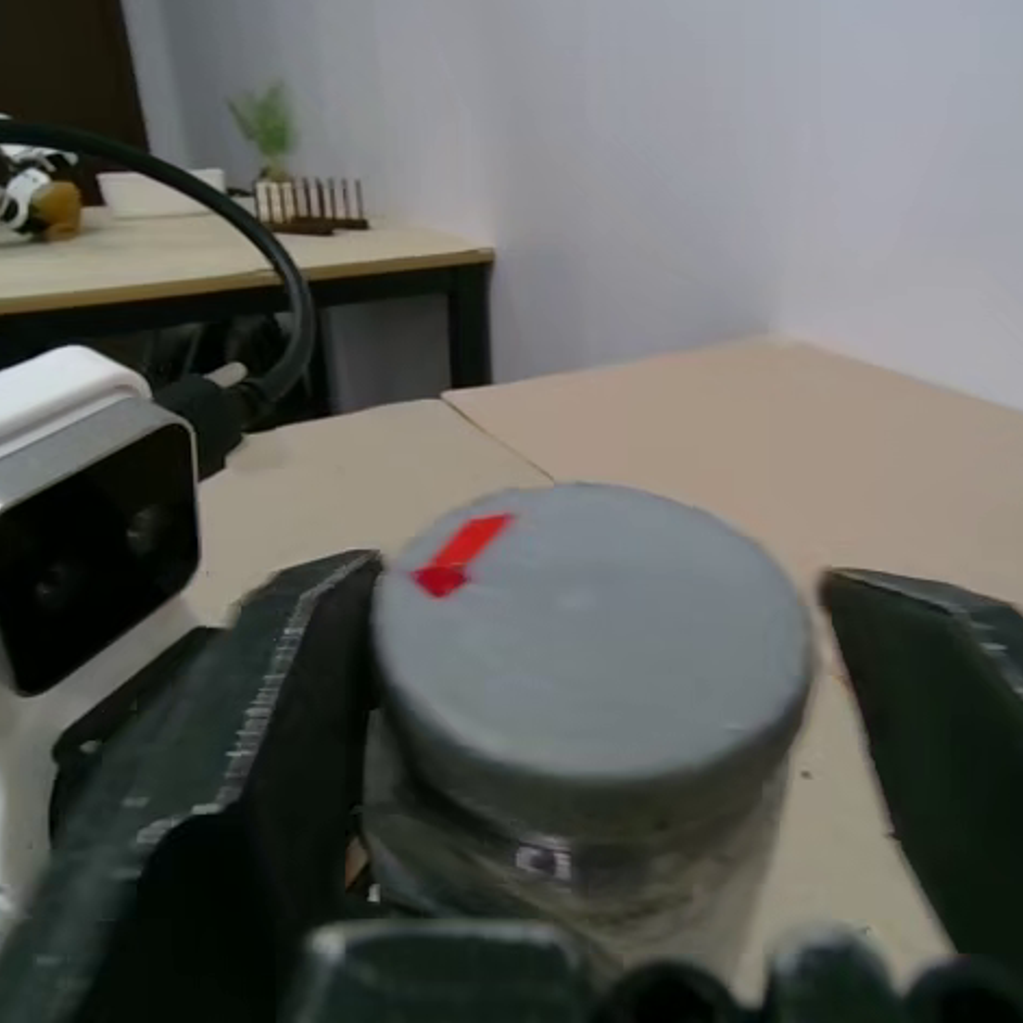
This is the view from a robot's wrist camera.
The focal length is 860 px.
**Question:** At what distance from the camera does the lid appear?
**Answer:** 3.4 inches

**Question:** need width of the lid
**Answer:** 1.6 inches

